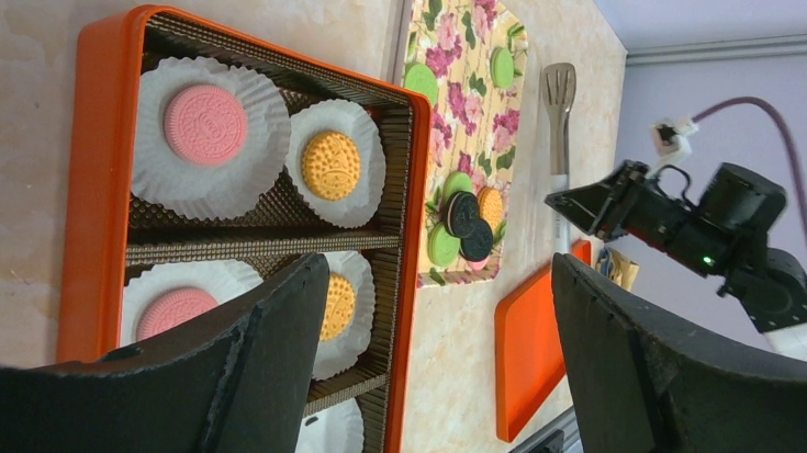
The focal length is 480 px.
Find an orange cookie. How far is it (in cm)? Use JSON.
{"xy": [329, 165], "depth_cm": 32.8}
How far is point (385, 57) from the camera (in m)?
0.388
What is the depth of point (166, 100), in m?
0.244
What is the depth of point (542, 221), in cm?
68.8
